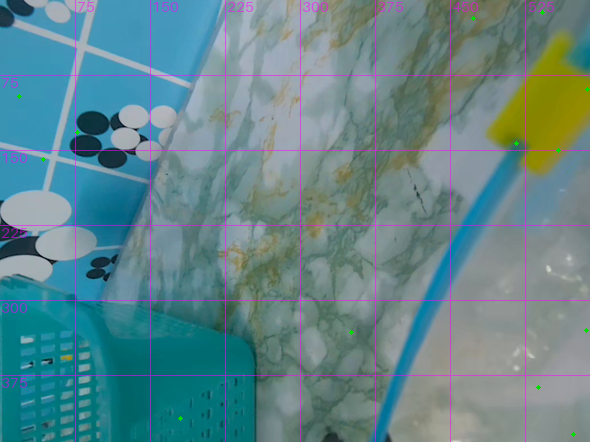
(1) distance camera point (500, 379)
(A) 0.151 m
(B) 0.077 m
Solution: A
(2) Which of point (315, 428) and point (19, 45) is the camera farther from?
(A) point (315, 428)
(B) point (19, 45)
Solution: B
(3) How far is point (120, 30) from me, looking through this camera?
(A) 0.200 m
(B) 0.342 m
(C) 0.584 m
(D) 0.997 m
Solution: B
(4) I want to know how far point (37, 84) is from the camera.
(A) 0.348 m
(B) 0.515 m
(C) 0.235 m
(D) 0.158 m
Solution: A
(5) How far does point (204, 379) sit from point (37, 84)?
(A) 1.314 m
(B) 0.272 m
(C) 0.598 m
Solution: B
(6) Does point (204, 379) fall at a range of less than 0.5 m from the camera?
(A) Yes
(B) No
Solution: A
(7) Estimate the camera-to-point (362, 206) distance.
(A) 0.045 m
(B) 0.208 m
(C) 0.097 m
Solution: B
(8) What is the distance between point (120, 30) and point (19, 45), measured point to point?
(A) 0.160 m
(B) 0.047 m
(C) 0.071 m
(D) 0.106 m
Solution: C
